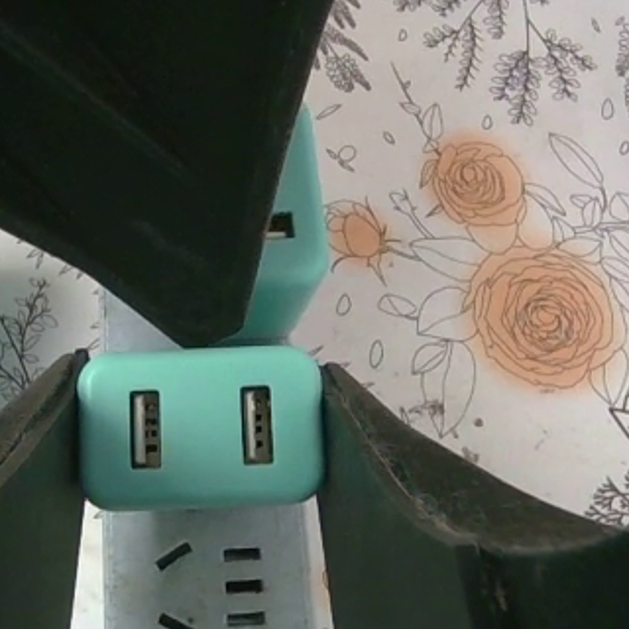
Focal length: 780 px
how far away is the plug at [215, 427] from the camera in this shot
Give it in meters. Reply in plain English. About 0.121 m.
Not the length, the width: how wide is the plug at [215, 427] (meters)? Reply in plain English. The plug at [215, 427]: about 0.024 m.
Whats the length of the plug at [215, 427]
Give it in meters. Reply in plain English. Around 0.038 m, longest side.
